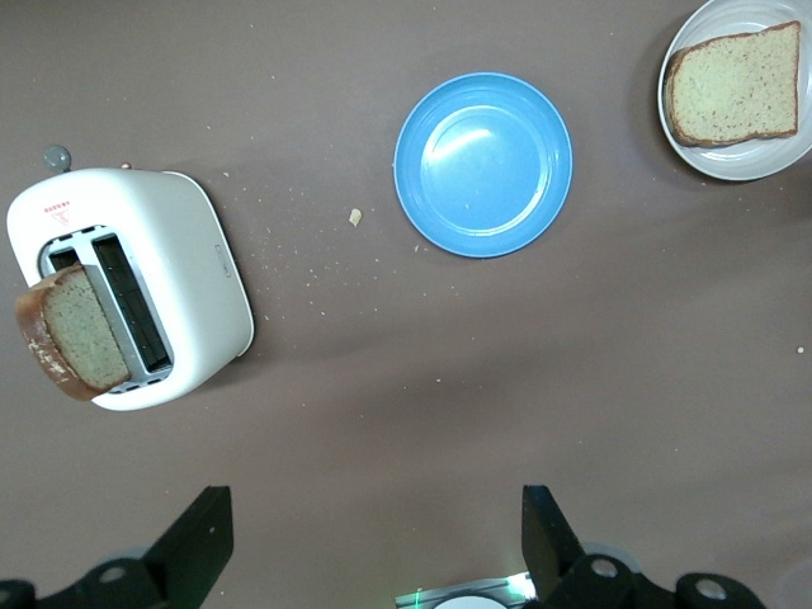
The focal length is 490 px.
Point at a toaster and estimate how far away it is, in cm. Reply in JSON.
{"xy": [145, 235], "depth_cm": 43.1}
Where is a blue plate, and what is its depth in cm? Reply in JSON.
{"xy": [484, 152], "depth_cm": 55.8}
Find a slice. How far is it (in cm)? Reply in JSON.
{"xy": [731, 85], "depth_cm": 53.1}
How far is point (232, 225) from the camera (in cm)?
58.5
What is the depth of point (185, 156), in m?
0.569
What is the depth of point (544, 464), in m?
0.650
